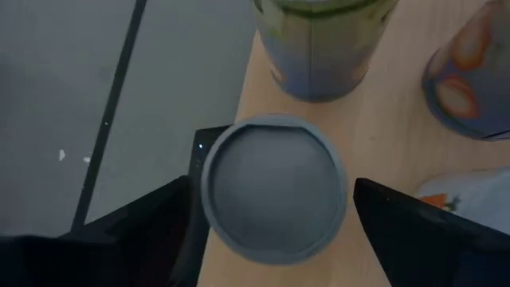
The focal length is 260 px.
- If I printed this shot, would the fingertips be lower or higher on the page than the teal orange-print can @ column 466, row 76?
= lower
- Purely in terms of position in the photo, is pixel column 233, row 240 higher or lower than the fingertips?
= lower
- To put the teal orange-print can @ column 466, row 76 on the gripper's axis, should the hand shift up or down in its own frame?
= up
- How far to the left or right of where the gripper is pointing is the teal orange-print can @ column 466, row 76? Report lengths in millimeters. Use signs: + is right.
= 88
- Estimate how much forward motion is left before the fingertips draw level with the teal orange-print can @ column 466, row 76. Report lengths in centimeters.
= 2.7
